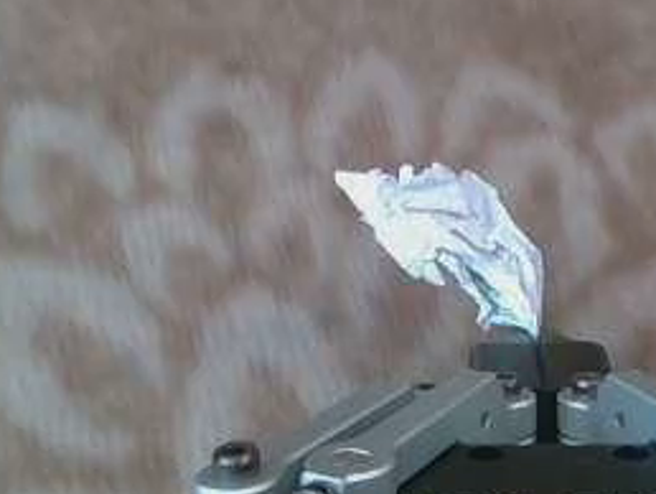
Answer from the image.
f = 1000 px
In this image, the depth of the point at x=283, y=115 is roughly 292 mm.
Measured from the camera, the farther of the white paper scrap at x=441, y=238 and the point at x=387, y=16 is the point at x=387, y=16.
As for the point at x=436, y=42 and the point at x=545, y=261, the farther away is the point at x=436, y=42.
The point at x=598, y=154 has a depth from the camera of 272 mm.
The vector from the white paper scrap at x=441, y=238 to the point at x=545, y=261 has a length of 39 mm.
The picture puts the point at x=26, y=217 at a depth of 273 mm.
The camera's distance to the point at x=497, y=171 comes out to 271 mm.
